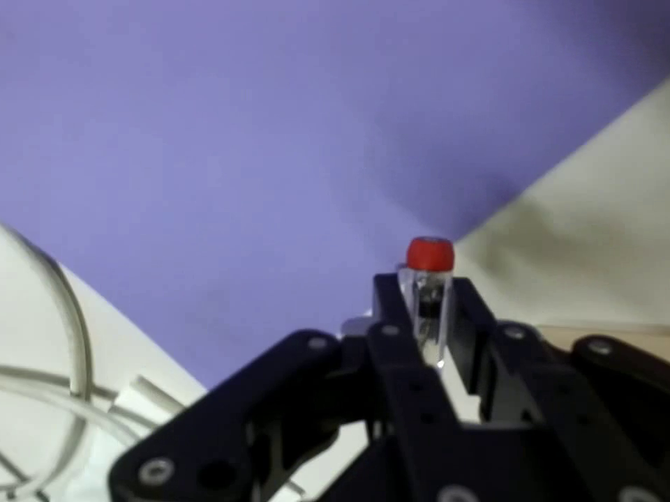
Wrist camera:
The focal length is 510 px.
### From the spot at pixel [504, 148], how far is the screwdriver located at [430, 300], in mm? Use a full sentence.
The distance separating the spot at pixel [504, 148] and the screwdriver located at [430, 300] is roughly 101mm.

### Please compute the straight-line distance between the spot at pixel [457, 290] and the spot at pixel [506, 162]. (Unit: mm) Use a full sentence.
Between the spot at pixel [457, 290] and the spot at pixel [506, 162], the distance is 102mm.

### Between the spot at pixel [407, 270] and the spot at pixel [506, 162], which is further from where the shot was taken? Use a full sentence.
Of the two, the spot at pixel [506, 162] and the spot at pixel [407, 270], the farther is the spot at pixel [506, 162].

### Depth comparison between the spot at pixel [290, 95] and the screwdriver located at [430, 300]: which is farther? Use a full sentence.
Of the spot at pixel [290, 95] and the screwdriver located at [430, 300], the one farther from the camera is the spot at pixel [290, 95].

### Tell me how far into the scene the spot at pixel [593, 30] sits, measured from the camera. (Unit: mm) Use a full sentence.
Seen from the camera, the spot at pixel [593, 30] lies at a depth of 210mm.

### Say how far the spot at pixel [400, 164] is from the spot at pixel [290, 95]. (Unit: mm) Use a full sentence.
Measured in 3D, the distance from the spot at pixel [400, 164] to the spot at pixel [290, 95] is 60mm.

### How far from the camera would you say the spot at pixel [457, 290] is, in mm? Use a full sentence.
From the look of it, the spot at pixel [457, 290] is 155mm from the camera.

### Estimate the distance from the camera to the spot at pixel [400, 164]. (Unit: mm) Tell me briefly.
The depth of the spot at pixel [400, 164] is 239mm.

